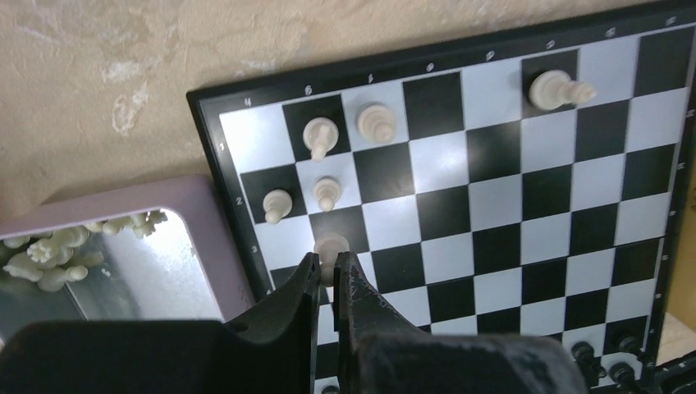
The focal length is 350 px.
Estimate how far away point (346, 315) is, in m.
0.08
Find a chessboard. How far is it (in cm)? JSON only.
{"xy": [503, 213], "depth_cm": 21.4}
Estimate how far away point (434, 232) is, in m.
0.21
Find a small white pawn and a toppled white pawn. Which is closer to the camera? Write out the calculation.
Small white pawn: pixel (52, 282), depth ≈ 20.8 cm
Toppled white pawn: pixel (556, 90), depth ≈ 17.4 cm
Depths: 17.4 < 20.8
Answer: toppled white pawn
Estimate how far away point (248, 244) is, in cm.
21.0
